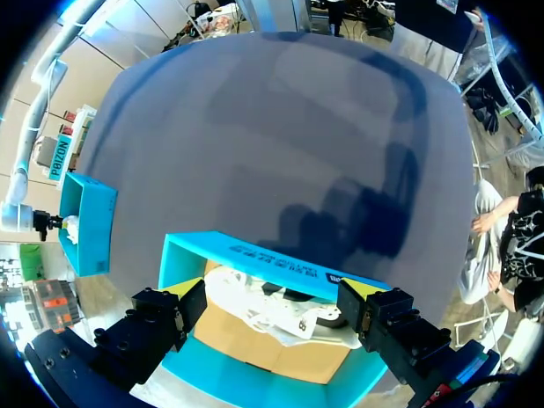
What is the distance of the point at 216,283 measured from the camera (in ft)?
0.94

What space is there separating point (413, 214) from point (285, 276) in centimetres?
28.8

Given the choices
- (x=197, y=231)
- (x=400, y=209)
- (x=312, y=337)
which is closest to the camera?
(x=312, y=337)

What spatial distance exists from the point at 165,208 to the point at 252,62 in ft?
1.49

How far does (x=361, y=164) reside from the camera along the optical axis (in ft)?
1.08

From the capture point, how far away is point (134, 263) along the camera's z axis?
415 mm

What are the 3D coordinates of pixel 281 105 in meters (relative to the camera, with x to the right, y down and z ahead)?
(0.020, -0.219, 0.374)

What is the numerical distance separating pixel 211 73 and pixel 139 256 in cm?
56.8

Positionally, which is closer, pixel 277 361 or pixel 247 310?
pixel 247 310

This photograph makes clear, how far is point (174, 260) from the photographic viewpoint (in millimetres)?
253

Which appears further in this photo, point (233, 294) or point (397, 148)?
point (397, 148)

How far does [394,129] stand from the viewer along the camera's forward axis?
0.32 m

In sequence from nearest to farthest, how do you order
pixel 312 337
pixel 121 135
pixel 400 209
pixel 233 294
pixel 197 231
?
pixel 312 337, pixel 233 294, pixel 400 209, pixel 197 231, pixel 121 135

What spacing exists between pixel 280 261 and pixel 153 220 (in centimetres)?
34.8

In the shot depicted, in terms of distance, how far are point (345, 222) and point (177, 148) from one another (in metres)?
0.43

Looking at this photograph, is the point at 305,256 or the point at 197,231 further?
the point at 197,231

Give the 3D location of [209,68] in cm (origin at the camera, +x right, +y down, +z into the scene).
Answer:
(-19.1, -42.1, 43.8)

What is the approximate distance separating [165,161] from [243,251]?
331mm

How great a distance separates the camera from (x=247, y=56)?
41.6 centimetres

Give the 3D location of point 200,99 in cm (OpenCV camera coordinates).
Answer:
(-19.5, -28.6, 42.4)

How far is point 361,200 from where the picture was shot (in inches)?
12.67

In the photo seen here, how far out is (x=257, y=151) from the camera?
0.37m

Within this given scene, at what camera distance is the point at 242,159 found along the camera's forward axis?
37.6 cm
